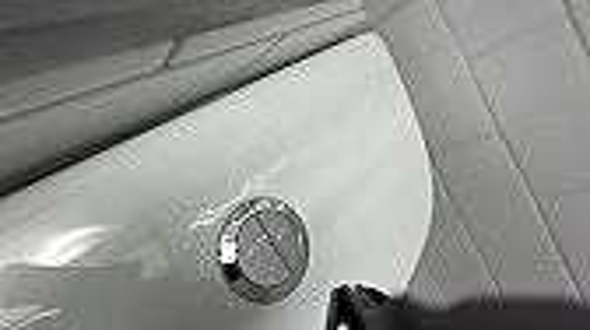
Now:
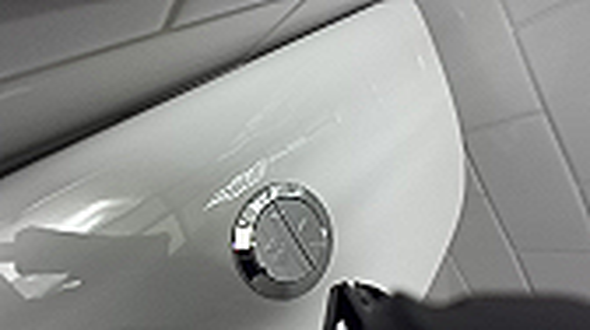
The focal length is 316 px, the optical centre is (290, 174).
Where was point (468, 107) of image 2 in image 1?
[434, 129]
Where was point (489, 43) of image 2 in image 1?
[448, 73]
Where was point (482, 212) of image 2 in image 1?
[453, 227]
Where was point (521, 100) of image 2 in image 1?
[479, 123]
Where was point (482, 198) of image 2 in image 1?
[452, 214]
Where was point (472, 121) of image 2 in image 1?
[438, 142]
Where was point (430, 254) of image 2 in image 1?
[402, 265]
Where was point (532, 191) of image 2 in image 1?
[495, 206]
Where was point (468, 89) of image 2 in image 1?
[433, 114]
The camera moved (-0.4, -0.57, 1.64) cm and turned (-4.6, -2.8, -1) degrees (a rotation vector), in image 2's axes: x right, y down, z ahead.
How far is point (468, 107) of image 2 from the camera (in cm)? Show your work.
Match in image 1: (434, 129)
Lens distortion: small
Without the rotation = (434, 129) rotated by (4.6, 2.8, 1) degrees = (456, 104)
Shift in x = 456 − 468 = -12 px
Pixels from centre = 456 − 290 = 166 px
Depth = (focal length × move right − pixels from centre × move ahead) / shift = (316 × (-0.4) − 166 × 1.64) / (-12) = (-126.4 − 272.24) / (-12) = -398.64 / (-12) = 33.2 cm
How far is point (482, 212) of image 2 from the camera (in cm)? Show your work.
Match in image 1: (453, 227)
Lens distortion: small
Without the rotation = (453, 227) rotated by (4.6, 2.8, 1) degrees = (470, 205)
Shift in x = 470 − 482 = -12 px
Pixels from centre = 470 − 290 = 180 px
Depth = (focal length × move right − pixels from centre × move ahead) / shift = (316 × (-0.4) − 180 × 1.64) / (-12) = (-126.4 − 295.2) / (-12) = -421.6 / (-12) = 35.1 cm
